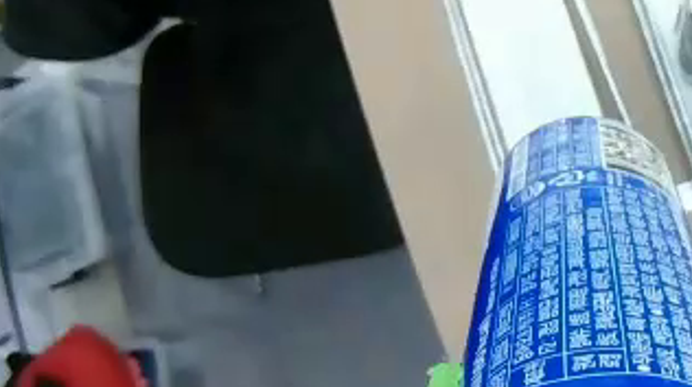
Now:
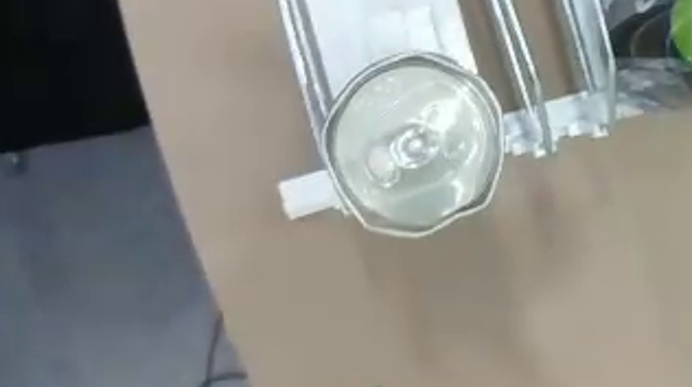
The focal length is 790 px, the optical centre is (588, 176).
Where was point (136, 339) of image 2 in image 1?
out of view
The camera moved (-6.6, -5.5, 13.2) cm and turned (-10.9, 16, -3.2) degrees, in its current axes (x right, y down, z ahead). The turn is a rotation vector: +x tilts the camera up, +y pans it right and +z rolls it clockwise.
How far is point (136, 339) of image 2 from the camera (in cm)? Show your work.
Match in image 1: out of view, so can't triangulate
Estimated depth ≈ 116.6 cm
